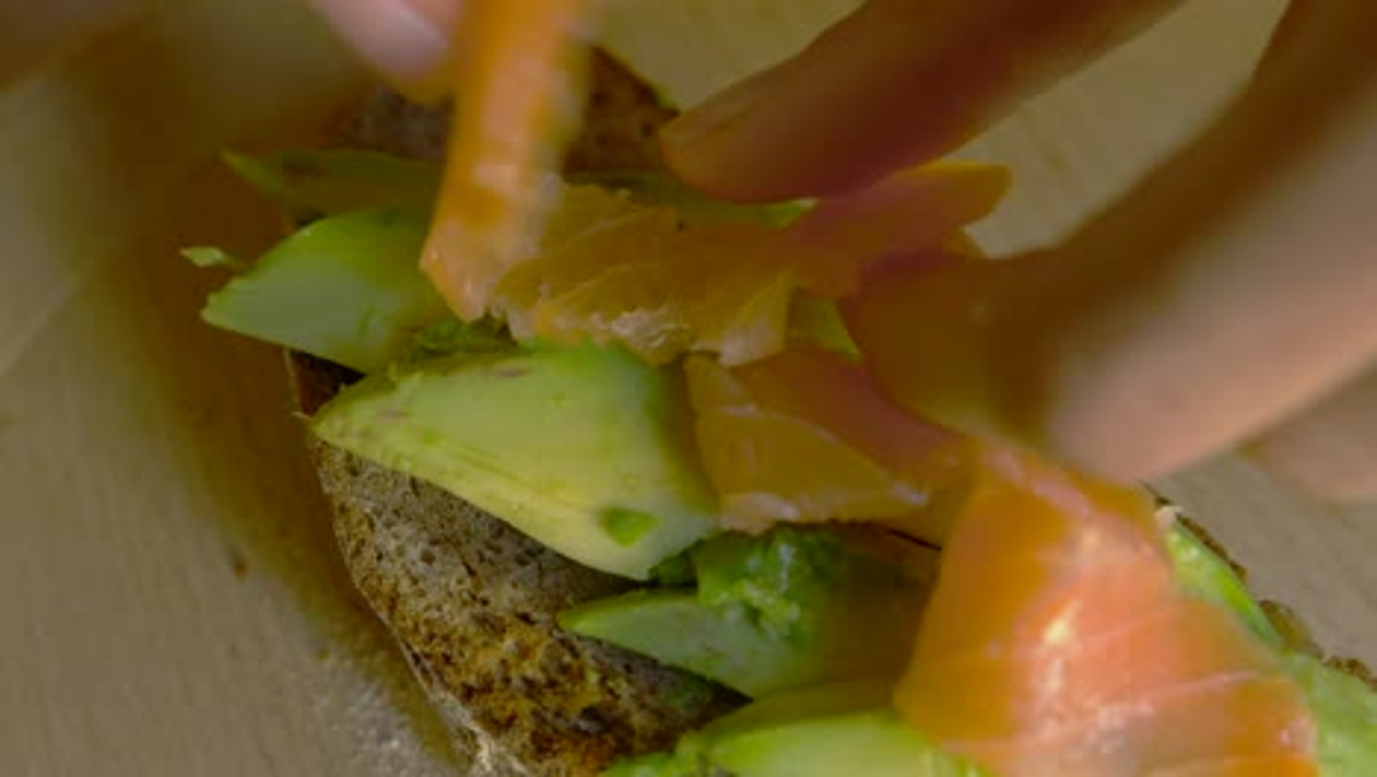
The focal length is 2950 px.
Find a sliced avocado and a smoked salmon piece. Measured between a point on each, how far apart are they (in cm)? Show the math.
Sliced avocado: at (542, 445), depth ≈ 33.4 cm
Smoked salmon piece: at (651, 281), depth ≈ 33.8 cm
Difference across the image ≈ 2.2 cm
Depth difference = 33.8 − 33.4 = 0.4 cm
Distance = √(difference across the image² + depth difference²) = √(2.2² + 0.4²) = 2.2 cm
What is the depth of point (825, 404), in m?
0.333
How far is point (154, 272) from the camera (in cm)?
41.8
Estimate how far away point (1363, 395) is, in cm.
25.0
